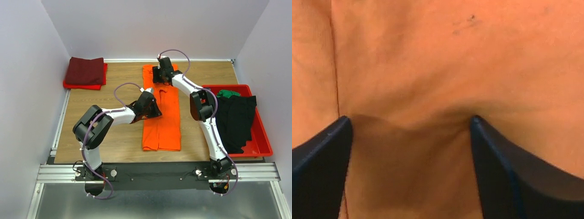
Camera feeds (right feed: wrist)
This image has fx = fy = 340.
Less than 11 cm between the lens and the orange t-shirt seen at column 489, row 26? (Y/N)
N
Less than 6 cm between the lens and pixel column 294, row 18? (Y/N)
N
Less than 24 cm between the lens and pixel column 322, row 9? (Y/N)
Y
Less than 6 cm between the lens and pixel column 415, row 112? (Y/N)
N
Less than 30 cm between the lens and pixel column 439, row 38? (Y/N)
Y
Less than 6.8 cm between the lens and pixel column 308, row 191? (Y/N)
N
